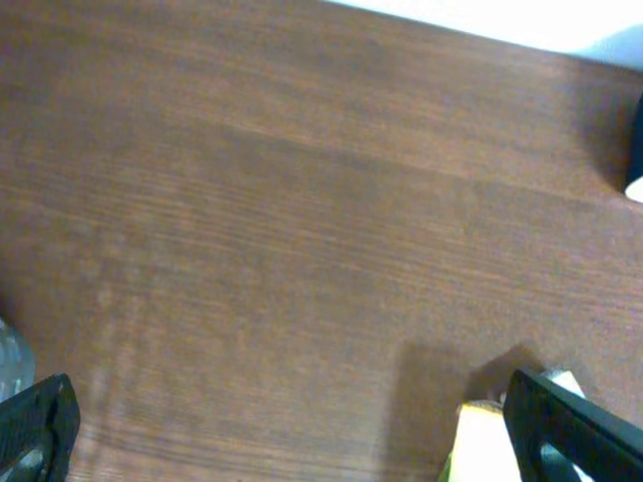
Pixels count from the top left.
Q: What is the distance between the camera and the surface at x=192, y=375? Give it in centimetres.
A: 32.6 cm
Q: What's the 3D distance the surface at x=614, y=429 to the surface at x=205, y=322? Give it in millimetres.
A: 300 mm
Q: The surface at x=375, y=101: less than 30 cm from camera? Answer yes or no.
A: no
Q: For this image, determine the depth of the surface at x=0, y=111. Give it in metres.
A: 0.352 m
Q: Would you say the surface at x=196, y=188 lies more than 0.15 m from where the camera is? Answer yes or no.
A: yes
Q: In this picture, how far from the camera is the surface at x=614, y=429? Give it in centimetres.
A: 7.3 cm
